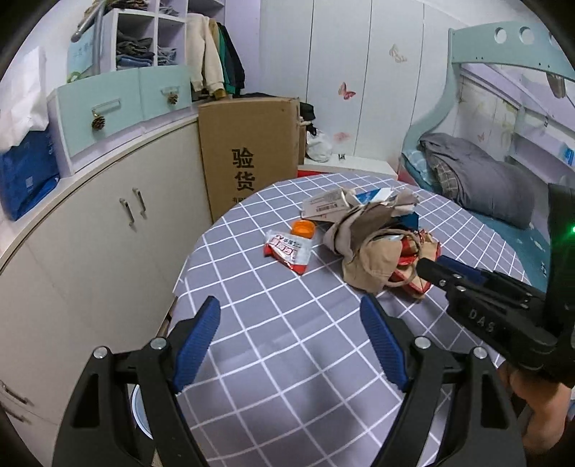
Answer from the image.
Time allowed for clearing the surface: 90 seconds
Question: The spot at (x=303, y=228) closer than 400mm to the lens? Write 1 for yes and 0 for no.
Answer: 1

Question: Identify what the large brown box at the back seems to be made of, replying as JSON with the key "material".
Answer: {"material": "cardboard"}

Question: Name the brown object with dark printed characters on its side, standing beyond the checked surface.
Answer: A cardboard box

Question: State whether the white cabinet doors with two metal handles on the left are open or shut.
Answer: Shut

Question: The spot at (x=303, y=228) to the spot at (x=474, y=180), how far? No need to be exact. Tell me briefly.
Answer: Just about 1185mm.

Question: How much is the distance from the grey checked cloth at (x=295, y=323) to the large cardboard box at (x=248, y=155)? No need to be exact. Tell me briefly.
Answer: Close to 907mm.

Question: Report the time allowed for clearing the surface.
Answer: The time allowed for clearing the surface is 90 seconds.

